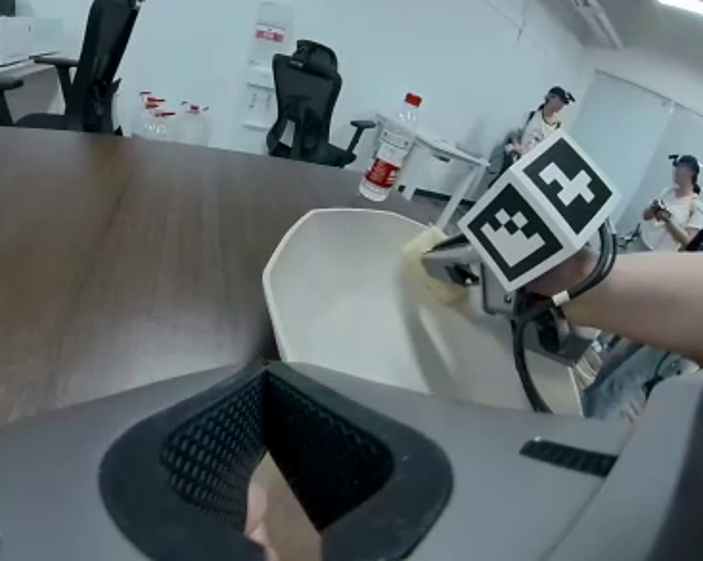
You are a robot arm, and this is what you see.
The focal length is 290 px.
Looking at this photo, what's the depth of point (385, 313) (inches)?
Around 14.0in
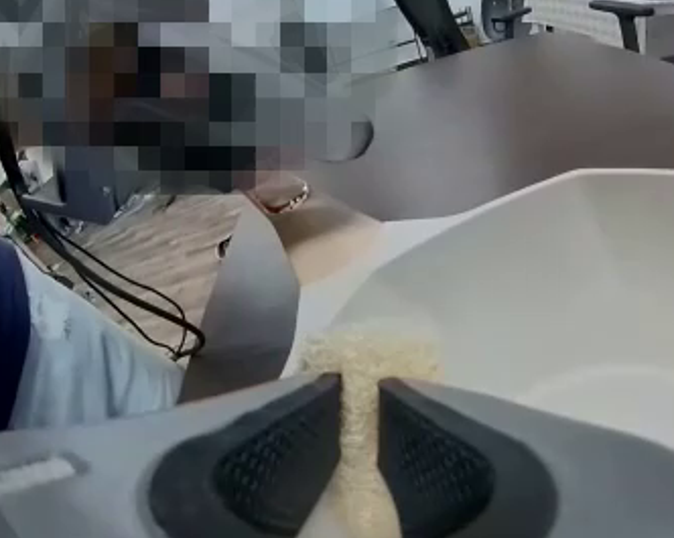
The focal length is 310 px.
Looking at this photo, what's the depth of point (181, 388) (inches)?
Around 10.5in
